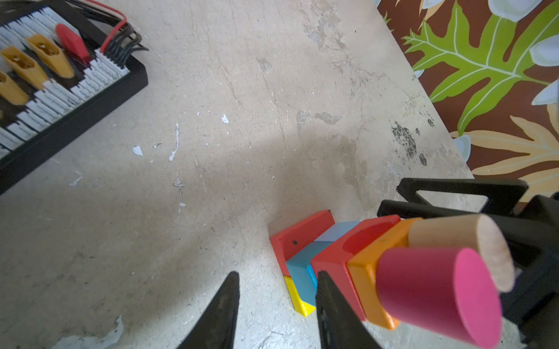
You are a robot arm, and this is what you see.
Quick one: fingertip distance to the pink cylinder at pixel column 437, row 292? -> 6.3cm away.
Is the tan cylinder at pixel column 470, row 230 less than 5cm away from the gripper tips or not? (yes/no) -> No.
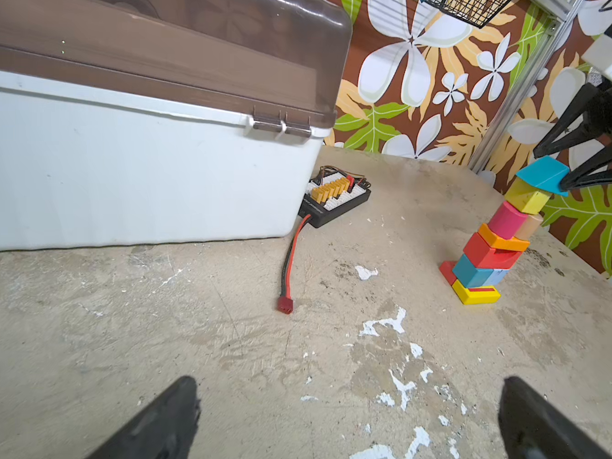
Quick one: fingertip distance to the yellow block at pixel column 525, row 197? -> 31.2cm away.
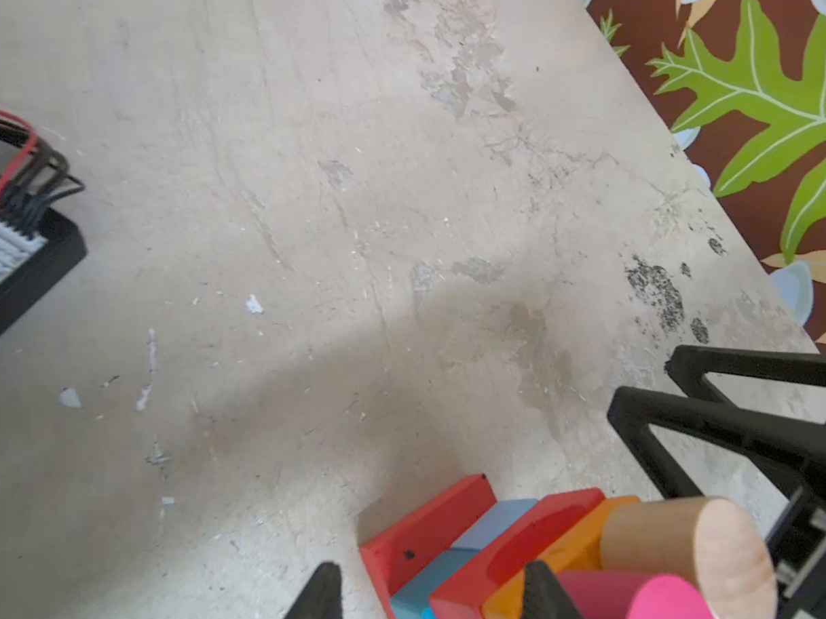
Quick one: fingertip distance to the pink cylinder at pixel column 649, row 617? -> 4.3cm away.
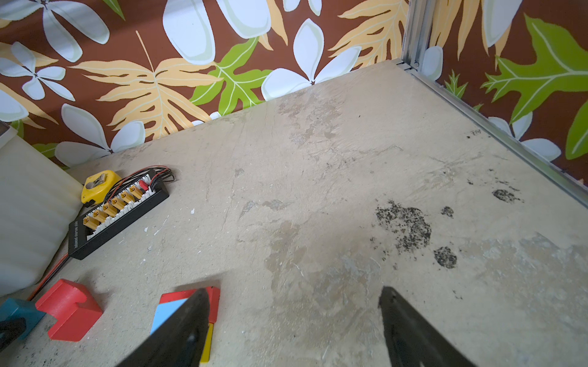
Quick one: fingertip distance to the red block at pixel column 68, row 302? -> 30.9cm away.
